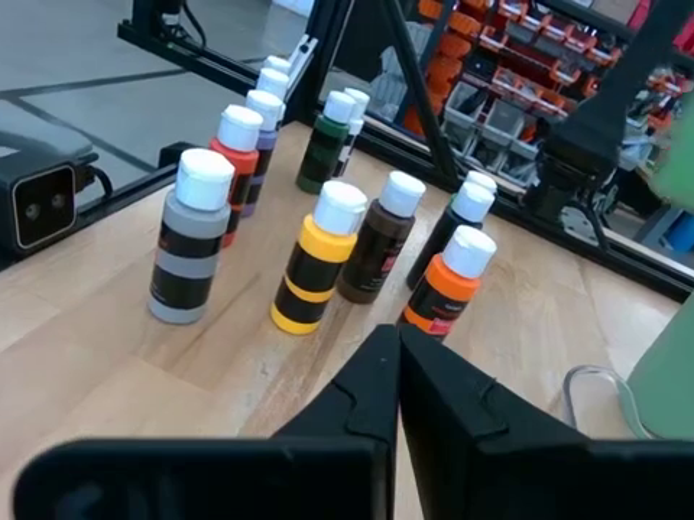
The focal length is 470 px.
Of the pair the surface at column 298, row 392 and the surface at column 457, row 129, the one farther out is the surface at column 457, row 129.
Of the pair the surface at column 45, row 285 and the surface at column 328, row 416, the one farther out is the surface at column 45, row 285.
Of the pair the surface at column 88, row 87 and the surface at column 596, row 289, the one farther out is the surface at column 88, row 87.
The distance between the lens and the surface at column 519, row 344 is 15.4 inches.
